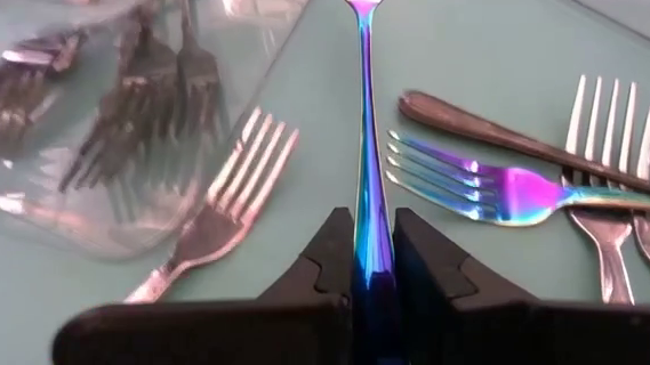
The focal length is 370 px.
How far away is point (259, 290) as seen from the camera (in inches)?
5.38

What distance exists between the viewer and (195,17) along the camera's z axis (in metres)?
0.206

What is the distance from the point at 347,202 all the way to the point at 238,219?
0.044 m

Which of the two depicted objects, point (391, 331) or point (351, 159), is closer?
point (391, 331)

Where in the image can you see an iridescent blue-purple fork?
[368,107]

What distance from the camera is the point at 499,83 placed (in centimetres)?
17.1

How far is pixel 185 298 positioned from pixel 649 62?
0.751 ft

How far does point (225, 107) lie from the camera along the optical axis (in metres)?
0.178

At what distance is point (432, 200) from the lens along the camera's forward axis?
14.6 centimetres

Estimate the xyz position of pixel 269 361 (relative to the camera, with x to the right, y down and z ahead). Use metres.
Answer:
(-0.005, 0.018, 0.037)

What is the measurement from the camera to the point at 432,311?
7.1 cm

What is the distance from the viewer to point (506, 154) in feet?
0.503

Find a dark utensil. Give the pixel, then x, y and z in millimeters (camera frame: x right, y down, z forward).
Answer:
(486, 128), at (69, -23, 156)

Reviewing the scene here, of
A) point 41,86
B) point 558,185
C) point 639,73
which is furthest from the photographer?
point 41,86

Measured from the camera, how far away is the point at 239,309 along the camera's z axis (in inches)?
1.45

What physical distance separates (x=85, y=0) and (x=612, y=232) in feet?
0.974

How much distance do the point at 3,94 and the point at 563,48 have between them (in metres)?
0.283

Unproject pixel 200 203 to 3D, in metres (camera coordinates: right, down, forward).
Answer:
(-0.051, 0.009, 0.155)

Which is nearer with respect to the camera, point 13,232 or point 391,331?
point 391,331
